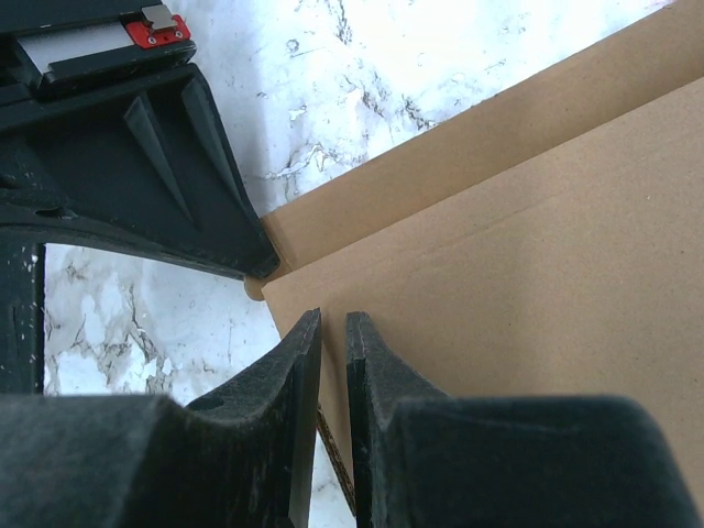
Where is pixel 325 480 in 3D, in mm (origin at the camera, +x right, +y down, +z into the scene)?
(-13, 96, 193)

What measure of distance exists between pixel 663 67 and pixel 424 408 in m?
0.17

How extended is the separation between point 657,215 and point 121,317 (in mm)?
235

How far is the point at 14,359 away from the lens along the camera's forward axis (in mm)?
247

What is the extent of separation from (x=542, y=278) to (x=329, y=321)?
0.237ft

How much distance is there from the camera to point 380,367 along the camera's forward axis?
9.3 centimetres

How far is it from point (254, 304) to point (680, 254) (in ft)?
0.53

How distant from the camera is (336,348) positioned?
6.09 inches

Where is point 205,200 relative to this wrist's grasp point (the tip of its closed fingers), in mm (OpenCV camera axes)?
(-47, -42, 8)

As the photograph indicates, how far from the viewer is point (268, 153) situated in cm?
19.6

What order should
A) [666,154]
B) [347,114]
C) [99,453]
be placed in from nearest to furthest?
[99,453]
[666,154]
[347,114]

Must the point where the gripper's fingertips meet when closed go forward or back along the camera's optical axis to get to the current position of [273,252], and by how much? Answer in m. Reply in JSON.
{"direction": "forward", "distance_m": 0.027}

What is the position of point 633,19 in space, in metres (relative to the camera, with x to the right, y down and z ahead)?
(0.100, -0.088, 0.153)

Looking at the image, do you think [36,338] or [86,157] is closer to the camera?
[86,157]

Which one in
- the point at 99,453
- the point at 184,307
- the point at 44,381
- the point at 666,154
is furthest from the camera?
the point at 44,381

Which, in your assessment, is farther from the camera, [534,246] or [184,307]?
[184,307]

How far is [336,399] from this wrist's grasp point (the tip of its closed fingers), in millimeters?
30

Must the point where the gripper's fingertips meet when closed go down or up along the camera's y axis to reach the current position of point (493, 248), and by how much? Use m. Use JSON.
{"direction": "up", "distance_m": 0.024}

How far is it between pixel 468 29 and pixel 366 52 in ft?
0.14

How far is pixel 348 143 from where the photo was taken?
0.18 meters

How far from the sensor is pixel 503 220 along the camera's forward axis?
0.449 feet

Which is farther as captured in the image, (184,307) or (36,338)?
(36,338)

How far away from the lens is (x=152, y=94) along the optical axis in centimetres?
13.9

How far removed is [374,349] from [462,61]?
126 mm

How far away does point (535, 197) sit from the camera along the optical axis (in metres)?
0.13

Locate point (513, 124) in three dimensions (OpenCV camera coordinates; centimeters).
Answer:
(5.8, -5.2, 15.8)

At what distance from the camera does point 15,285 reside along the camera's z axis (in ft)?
0.80
